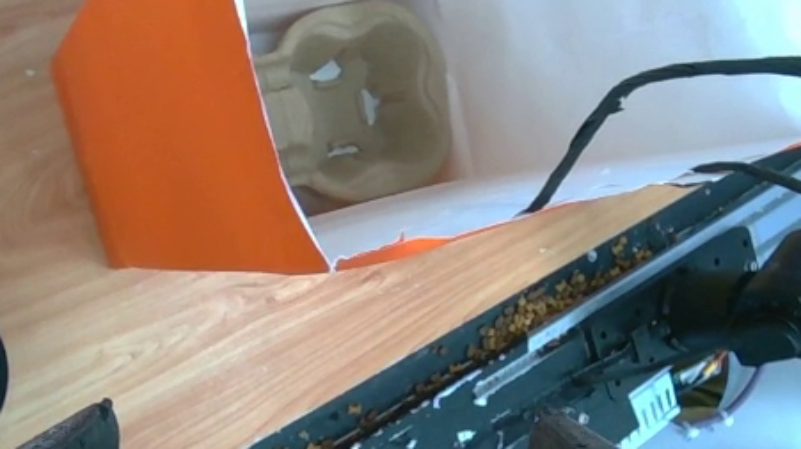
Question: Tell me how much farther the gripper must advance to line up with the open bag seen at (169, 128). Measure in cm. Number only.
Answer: 12.3

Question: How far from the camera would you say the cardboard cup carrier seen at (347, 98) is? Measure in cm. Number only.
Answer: 45.4

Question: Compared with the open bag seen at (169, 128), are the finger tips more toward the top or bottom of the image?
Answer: bottom

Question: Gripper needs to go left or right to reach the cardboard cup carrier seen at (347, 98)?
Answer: right

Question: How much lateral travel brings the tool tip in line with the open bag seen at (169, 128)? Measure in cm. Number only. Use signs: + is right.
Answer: -5.0

